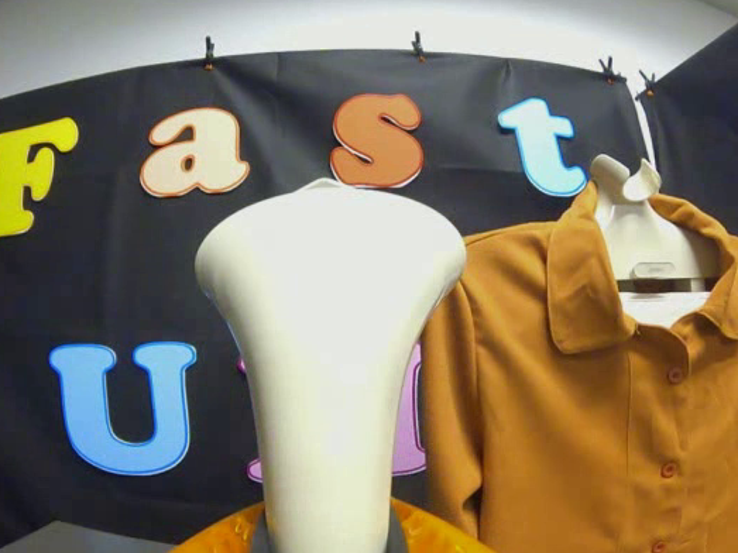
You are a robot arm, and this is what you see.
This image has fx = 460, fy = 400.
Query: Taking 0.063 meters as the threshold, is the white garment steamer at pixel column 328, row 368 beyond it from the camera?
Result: Yes.
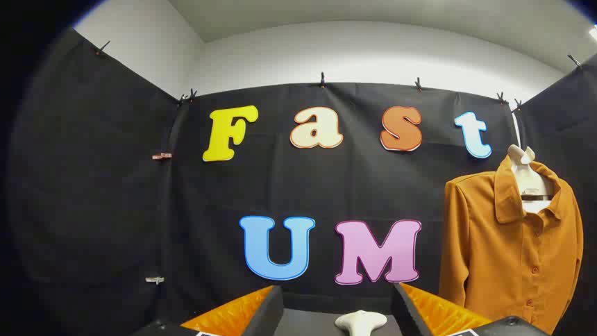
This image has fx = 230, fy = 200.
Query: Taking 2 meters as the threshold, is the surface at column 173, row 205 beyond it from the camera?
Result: No.
